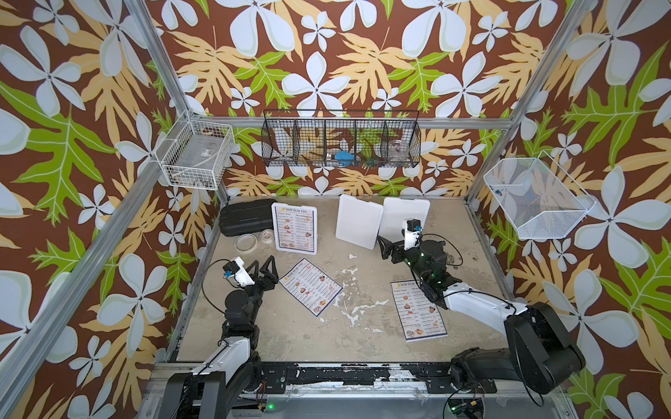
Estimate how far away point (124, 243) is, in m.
0.671
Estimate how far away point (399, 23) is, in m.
0.727
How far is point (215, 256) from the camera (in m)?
1.033
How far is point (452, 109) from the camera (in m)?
0.928
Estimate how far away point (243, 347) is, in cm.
60.4
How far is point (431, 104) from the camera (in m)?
0.919
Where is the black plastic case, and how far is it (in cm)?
(237, 218), 106.8 cm
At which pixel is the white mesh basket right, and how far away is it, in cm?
(538, 199), 84.1 cm
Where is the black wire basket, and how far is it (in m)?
(307, 137), 1.011 m
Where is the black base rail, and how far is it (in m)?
(272, 378), 0.751 m
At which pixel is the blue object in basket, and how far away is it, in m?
(344, 158), 0.958 m
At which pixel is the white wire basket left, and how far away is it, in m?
(195, 154), 0.863 m
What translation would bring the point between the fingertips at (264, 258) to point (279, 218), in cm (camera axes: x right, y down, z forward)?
2.3, -13.1, 12.5
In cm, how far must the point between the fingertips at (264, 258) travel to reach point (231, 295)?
19.5
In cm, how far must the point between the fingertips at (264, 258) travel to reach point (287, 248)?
20.4
